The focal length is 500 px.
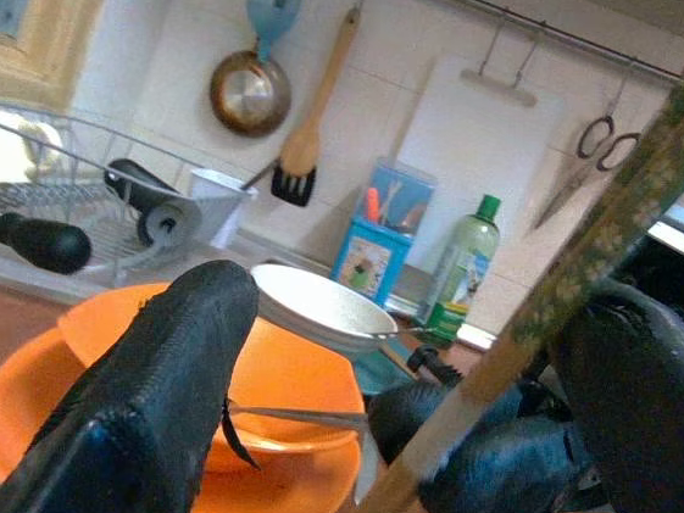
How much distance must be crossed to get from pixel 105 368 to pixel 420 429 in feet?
0.228

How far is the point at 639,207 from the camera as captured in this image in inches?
2.88

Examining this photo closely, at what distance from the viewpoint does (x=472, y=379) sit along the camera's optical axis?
0.098 metres

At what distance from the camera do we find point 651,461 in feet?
0.220

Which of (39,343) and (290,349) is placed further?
(290,349)

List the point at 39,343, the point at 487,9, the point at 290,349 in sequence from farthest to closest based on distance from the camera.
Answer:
the point at 487,9, the point at 290,349, the point at 39,343

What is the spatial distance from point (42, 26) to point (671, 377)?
81.9 cm

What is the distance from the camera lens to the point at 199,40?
32.89 inches

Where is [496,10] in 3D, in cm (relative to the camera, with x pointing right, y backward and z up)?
(24.0, -74.4, 38.2)

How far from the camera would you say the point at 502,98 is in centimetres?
76.9

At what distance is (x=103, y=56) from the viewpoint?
29.18 inches

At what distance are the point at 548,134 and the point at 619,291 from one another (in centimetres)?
77.4

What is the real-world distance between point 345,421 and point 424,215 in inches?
19.60

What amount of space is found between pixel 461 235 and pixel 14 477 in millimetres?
735

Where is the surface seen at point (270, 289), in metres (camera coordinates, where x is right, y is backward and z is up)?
(-0.077, -0.535, -0.036)

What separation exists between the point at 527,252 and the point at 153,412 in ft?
2.703

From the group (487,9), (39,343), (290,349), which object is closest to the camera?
(39,343)

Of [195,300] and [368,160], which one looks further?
[368,160]

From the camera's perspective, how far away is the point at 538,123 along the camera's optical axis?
0.769 metres

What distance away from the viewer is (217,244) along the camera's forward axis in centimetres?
71.7

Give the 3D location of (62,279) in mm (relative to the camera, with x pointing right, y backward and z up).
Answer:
(-236, -418, -20)

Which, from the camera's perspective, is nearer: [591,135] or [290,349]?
[290,349]

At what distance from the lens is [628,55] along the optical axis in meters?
0.729
